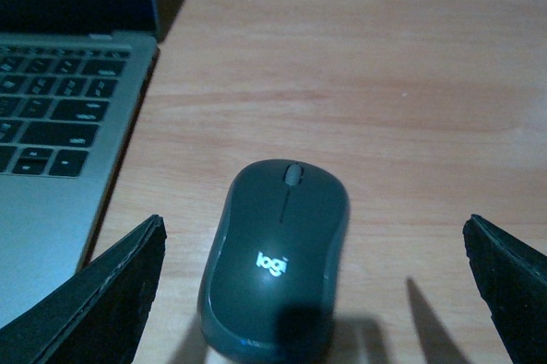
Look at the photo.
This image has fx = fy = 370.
The distance separating the white logo near (271,263) from the fingertips is 1.9 inches.
The gripper's remaining advance to be level with the mouse near (277,239) is 1.3 inches.
The end effector points straight at the mouse near (277,239) after shifting 0.4 inches left and 1.4 inches down.
